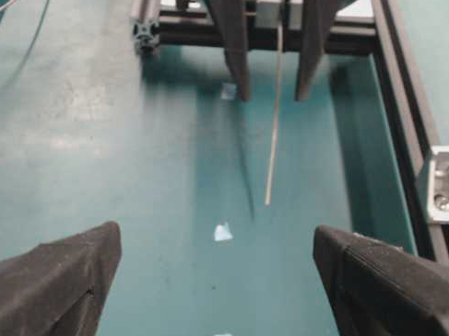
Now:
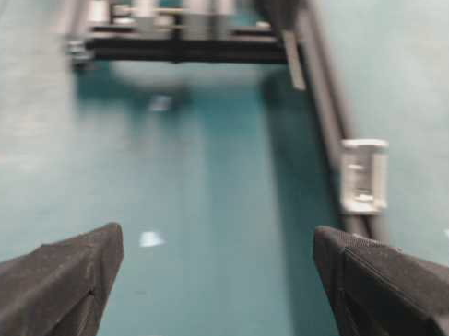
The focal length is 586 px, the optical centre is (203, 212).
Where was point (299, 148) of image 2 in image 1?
[371, 146]
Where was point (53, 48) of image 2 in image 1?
[120, 29]
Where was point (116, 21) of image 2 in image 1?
[188, 6]
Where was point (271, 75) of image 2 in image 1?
[342, 67]
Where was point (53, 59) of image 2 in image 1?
[121, 41]
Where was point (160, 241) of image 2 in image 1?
[230, 235]
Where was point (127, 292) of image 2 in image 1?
[197, 287]
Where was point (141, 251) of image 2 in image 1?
[211, 245]
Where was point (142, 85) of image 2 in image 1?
[210, 71]
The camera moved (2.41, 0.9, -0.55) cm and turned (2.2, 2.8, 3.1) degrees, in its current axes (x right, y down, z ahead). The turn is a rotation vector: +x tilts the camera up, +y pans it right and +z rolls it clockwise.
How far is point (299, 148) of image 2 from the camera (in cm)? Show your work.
Match in image 1: (371, 146)
Lens distortion: small
Without the rotation = (371, 146) rotated by (-2.2, -2.8, -3.1) degrees = (337, 161)
Shift in x = 337 - 299 = 38 px
Pixels from centre = 337 - 203 = 134 px
Depth = (focal length · move right - pixels from centre · move ahead) / shift = (586 · 2.41 - 134 · (-0.55)) / 38 = (1412.26 - (-73.7)) / 38 = 1485.96 / 38 = 39.1 cm
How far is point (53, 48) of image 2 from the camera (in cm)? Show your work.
Match in image 1: (120, 29)
Lens distortion: small
Without the rotation = (120, 29) rotated by (-2.2, -2.8, -3.1) degrees = (82, 57)
Shift in x = 82 - 53 = 29 px
Pixels from centre = 82 - 203 = -121 px
Depth = (focal length · move right - pixels from centre · move ahead) / shift = (586 · 2.41 - (-121) · (-0.55)) / 29 = (1412.26 - 66.55) / 29 = 1345.71 / 29 = 46.4 cm
